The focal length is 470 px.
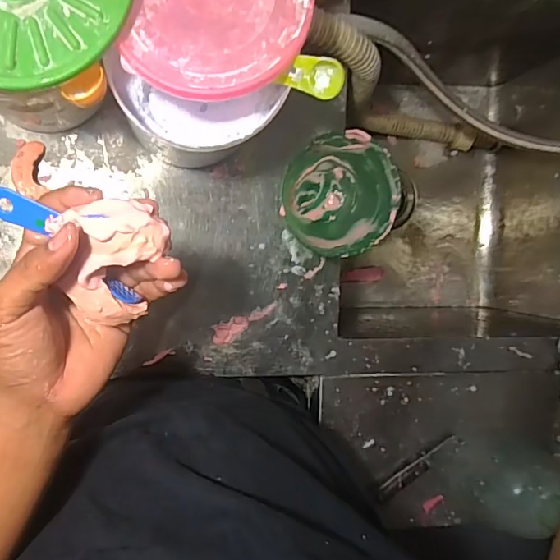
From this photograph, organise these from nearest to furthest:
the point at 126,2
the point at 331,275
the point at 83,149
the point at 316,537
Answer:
the point at 316,537
the point at 126,2
the point at 83,149
the point at 331,275

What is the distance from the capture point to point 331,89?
384 millimetres

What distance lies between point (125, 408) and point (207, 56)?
29.3 centimetres

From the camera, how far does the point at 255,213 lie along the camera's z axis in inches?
21.82

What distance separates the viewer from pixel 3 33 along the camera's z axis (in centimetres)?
32.5

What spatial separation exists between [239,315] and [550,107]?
24.25 inches

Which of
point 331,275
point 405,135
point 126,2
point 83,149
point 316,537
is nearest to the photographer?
point 316,537

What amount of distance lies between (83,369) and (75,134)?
324 mm

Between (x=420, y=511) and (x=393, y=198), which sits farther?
(x=420, y=511)

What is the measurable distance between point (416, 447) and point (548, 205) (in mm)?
456

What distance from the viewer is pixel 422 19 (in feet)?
2.77

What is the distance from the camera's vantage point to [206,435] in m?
0.36

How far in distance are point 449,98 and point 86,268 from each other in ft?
1.94

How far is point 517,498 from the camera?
57.6 centimetres

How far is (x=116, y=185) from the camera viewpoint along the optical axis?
518 millimetres

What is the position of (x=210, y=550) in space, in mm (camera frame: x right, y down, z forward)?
(-42, 158, 265)

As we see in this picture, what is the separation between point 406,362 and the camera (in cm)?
61.0

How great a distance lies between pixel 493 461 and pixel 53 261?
22.36 inches

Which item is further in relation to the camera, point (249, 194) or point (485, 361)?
point (485, 361)

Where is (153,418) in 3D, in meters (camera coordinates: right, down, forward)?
(-0.106, 0.114, 0.372)

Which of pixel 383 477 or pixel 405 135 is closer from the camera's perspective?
pixel 383 477

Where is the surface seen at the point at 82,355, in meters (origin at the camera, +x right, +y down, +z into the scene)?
(-0.126, 0.048, 0.280)

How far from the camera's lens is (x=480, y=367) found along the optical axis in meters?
0.63
